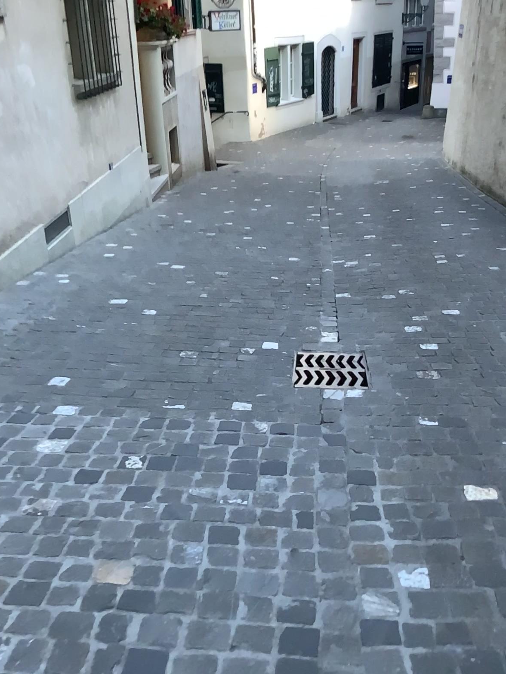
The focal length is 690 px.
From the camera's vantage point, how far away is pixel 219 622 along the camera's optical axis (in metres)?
1.81

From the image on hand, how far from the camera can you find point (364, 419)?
9.72 ft

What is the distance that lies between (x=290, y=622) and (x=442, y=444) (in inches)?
44.6

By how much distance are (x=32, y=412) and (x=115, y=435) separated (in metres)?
0.46

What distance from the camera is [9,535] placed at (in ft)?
7.07

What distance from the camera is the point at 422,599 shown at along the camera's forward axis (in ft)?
6.14

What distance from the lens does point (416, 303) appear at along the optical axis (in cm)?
451

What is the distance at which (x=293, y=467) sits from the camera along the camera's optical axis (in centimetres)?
257

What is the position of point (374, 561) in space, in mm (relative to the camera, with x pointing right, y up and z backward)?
(353, -652, -2042)

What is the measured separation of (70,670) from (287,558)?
0.68 metres

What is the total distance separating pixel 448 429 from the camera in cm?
283

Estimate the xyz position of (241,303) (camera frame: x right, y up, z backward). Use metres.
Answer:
(-0.07, 0.23, -4.58)

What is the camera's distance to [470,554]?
6.68 ft

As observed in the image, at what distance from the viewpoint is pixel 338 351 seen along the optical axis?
377 cm

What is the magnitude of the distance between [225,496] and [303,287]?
2738 millimetres

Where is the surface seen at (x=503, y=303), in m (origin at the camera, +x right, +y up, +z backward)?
(1.60, 0.22, -4.39)

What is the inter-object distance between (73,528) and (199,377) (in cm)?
133

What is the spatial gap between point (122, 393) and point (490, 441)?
1626 mm
